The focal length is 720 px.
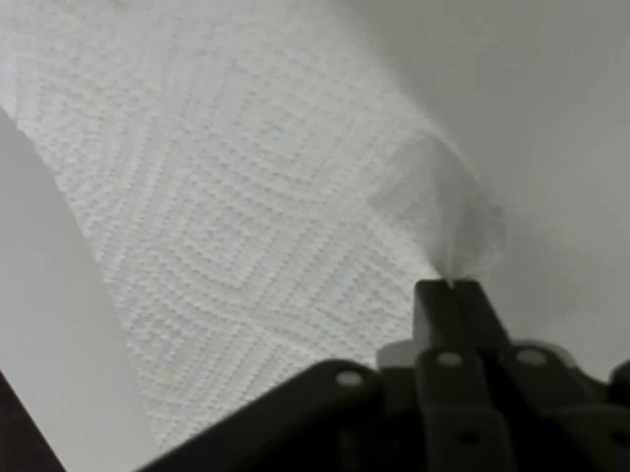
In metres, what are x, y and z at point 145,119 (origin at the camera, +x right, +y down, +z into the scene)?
(-0.043, -0.029, 0.182)

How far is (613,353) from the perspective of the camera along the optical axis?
0.205 m

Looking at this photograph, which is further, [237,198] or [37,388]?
[37,388]

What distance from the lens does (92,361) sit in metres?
0.264

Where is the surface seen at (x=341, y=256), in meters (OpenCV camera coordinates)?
(0.007, 0.005, 0.180)

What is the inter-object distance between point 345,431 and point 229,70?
0.316 feet

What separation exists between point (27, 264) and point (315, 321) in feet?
0.392

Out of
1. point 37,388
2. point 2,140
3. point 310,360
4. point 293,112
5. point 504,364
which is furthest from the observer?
point 37,388

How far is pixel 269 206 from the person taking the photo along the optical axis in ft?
0.594

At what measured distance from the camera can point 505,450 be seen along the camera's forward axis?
0.095 m

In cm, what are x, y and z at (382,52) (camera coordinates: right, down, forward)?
(1.8, -4.8, 18.6)

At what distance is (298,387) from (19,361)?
193 mm

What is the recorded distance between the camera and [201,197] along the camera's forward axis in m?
0.185

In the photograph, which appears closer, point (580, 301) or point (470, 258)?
point (470, 258)

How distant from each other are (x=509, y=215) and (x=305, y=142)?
6.2 centimetres

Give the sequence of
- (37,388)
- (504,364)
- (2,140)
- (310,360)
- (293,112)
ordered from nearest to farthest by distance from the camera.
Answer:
1. (504,364)
2. (293,112)
3. (310,360)
4. (2,140)
5. (37,388)

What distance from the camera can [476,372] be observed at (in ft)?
0.401

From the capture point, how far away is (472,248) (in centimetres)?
17.7

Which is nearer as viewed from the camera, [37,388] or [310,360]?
[310,360]

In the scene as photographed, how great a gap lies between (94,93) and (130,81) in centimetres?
1.1

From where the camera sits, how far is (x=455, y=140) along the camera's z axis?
0.625ft

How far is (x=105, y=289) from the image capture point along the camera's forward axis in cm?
24.7
